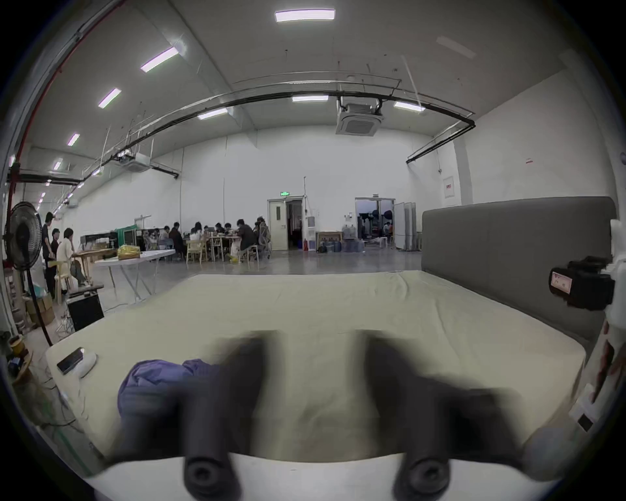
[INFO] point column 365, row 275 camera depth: 1.35 m.
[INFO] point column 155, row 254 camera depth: 1.02 m.
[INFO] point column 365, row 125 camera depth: 3.58 m.
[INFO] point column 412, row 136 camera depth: 6.56 m.
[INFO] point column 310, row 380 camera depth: 0.39 m.
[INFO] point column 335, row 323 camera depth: 0.68 m.
